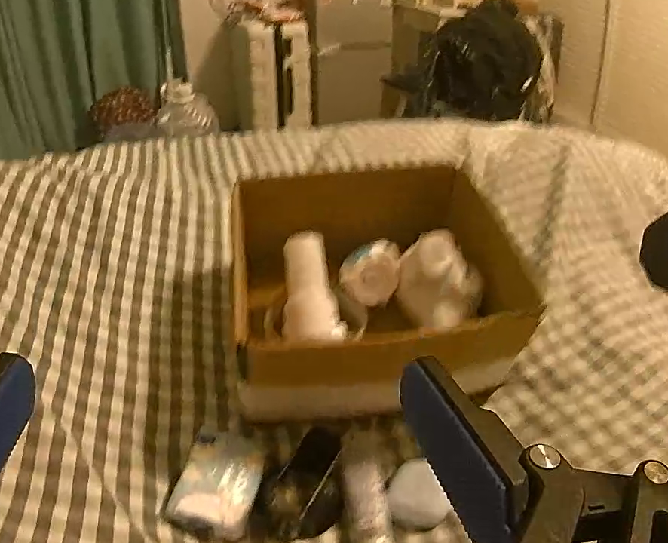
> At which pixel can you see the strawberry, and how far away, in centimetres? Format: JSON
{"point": null, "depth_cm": null}
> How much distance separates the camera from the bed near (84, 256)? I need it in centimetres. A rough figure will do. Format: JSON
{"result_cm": 38}
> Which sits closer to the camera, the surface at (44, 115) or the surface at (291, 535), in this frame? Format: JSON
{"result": "surface at (291, 535)"}
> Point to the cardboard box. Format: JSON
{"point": [386, 362]}
